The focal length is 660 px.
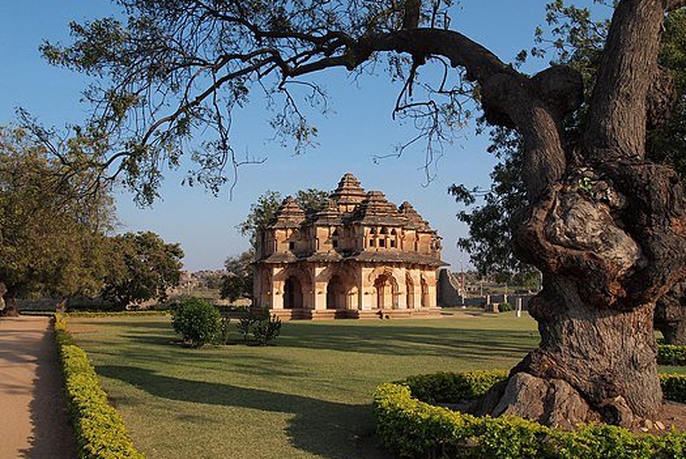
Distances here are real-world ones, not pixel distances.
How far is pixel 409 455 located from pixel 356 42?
5580 mm

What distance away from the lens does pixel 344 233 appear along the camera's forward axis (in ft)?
138

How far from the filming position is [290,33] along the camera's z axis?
983cm

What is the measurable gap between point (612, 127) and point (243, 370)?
9.26 m

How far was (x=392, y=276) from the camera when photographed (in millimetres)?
41079

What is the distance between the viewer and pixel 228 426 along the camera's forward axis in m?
8.17

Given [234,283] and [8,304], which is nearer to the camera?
[8,304]

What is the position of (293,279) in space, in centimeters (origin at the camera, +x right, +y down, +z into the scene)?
(-337, 337, 4495)

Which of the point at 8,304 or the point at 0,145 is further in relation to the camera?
the point at 8,304

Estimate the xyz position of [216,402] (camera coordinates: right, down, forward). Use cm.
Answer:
(-189, 257, 989)

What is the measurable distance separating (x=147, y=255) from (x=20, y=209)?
74.2ft

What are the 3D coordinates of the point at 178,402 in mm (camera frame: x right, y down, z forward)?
(-2445, 2561, 9847)

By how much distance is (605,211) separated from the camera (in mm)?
6450

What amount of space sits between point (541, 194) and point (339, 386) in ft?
19.8

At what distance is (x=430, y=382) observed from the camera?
9.42 m

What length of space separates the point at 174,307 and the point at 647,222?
15.8 m

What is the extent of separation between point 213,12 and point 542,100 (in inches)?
195

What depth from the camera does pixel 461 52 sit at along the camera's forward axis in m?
8.16

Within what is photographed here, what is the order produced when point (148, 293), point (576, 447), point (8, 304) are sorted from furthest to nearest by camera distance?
1. point (148, 293)
2. point (8, 304)
3. point (576, 447)

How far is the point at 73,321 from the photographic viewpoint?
33711mm

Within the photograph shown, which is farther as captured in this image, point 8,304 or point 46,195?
point 8,304

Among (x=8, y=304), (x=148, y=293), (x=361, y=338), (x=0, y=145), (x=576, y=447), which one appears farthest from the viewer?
(x=148, y=293)

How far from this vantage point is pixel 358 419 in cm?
868
